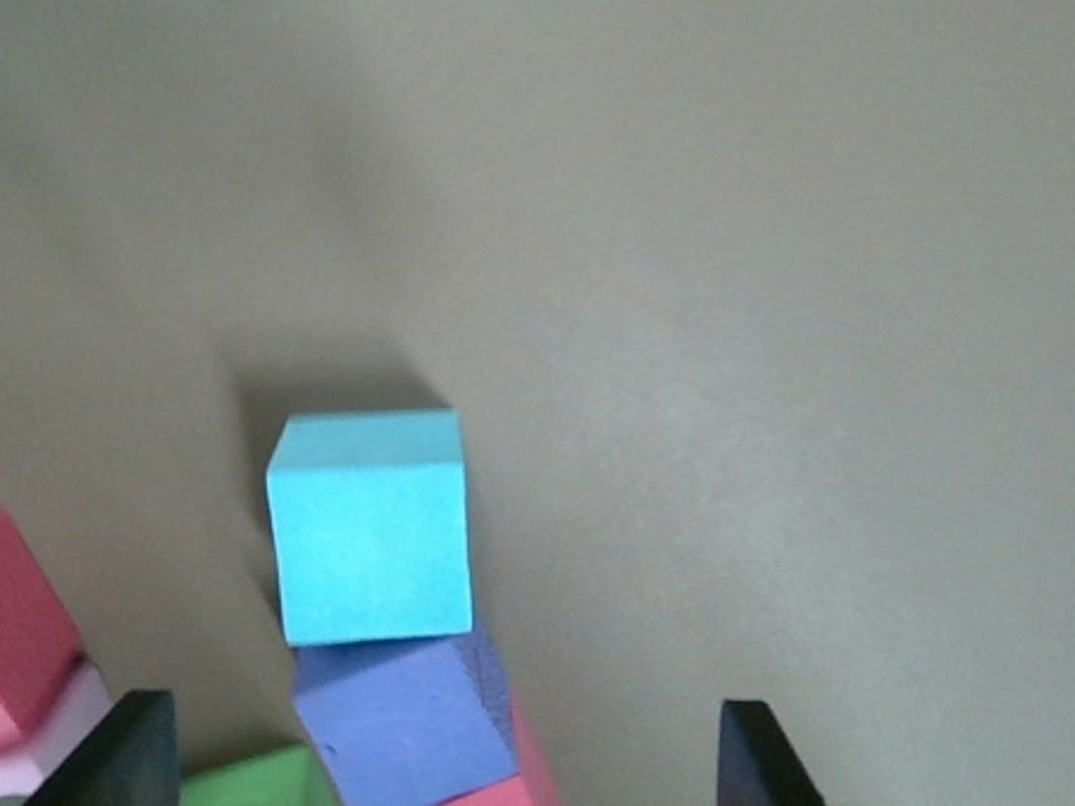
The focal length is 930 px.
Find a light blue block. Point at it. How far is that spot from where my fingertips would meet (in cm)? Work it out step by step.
Where the fingertips would meet: at (450, 746), depth ≈ 16.4 cm
Light blue block: at (365, 487), depth ≈ 28.0 cm
Ahead = object depth − fingertip depth = 28.0 − 16.4 = 11.6 cm
Right of the fingertips ≈ -3.3 cm
Down from the fingertips ≈ -3.5 cm
Distance = √(ahead² + right² + down²) = √(11.6² + (-3.3)² + (-3.5)²) = 12.6 cm
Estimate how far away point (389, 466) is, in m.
0.281
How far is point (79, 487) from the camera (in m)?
0.336
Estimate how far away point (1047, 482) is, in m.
0.372
